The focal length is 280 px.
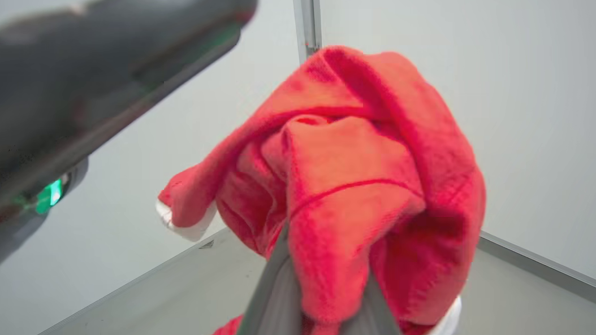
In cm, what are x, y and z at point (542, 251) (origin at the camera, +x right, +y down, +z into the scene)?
(55.9, 19.3, 59.6)

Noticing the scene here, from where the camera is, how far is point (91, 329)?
2.067ft

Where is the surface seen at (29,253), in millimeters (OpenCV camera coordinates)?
(-518, 167, 529)

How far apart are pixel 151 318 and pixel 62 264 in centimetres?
23.0

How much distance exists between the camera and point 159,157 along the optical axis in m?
0.648

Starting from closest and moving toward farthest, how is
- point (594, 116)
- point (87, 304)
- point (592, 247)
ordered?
1. point (594, 116)
2. point (592, 247)
3. point (87, 304)

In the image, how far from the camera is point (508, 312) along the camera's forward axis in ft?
1.944

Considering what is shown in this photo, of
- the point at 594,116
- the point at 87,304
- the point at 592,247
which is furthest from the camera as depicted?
the point at 87,304

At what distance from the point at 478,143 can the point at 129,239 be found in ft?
2.779

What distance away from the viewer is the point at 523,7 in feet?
1.552

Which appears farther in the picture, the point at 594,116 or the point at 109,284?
the point at 109,284

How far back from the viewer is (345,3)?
28.76 inches

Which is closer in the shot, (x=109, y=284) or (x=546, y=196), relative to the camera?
(x=546, y=196)

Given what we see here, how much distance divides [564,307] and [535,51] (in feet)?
1.879

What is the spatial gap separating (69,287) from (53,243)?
0.427ft

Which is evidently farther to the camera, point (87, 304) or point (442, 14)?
point (87, 304)

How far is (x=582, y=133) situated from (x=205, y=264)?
35.09 inches

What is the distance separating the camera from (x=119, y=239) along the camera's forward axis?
2.130 feet

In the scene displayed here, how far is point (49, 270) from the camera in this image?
0.572m

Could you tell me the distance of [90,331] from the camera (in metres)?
0.623

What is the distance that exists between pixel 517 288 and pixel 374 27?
0.739 meters

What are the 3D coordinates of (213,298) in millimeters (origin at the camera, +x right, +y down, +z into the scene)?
(-208, 324, 681)

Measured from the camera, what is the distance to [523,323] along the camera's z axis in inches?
22.27
